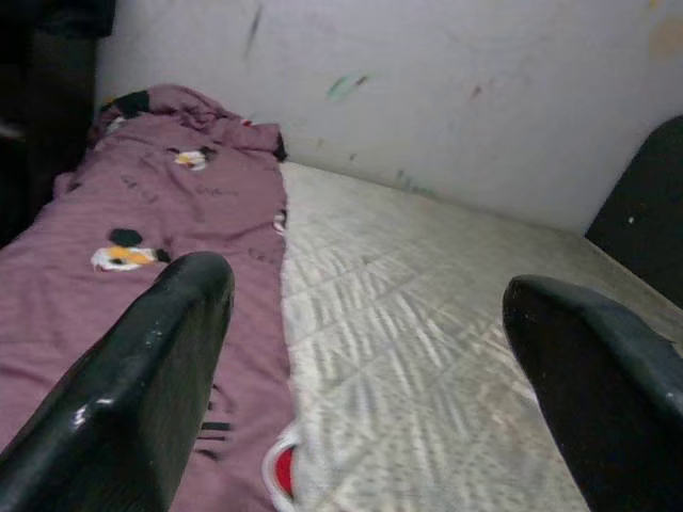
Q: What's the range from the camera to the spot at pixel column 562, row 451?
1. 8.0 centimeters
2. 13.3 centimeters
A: 1. 8.0 centimeters
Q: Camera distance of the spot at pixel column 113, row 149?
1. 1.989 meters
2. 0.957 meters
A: 2. 0.957 meters
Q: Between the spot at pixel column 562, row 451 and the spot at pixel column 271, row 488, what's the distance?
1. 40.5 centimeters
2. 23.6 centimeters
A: 1. 40.5 centimeters
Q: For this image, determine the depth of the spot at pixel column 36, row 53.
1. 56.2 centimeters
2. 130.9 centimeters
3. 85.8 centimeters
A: 3. 85.8 centimeters
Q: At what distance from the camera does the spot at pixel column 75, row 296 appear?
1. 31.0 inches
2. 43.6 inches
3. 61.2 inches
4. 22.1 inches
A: 4. 22.1 inches
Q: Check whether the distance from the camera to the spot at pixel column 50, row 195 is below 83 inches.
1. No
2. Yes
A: 2. Yes
